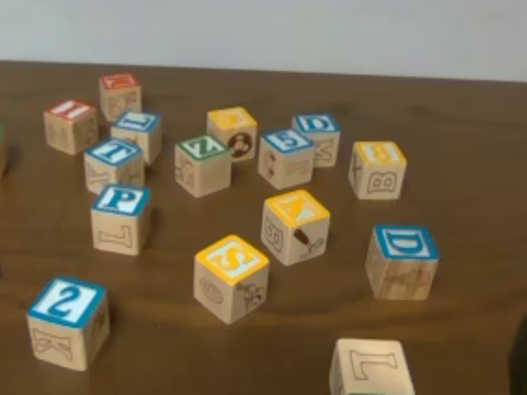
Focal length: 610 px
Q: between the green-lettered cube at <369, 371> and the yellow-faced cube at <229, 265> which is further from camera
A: In this photo, of the green-lettered cube at <369, 371> and the yellow-faced cube at <229, 265>, the more distant one is the yellow-faced cube.
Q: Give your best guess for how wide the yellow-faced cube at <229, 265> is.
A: The span of the yellow-faced cube at <229, 265> from edge to edge is 4.1 centimeters.
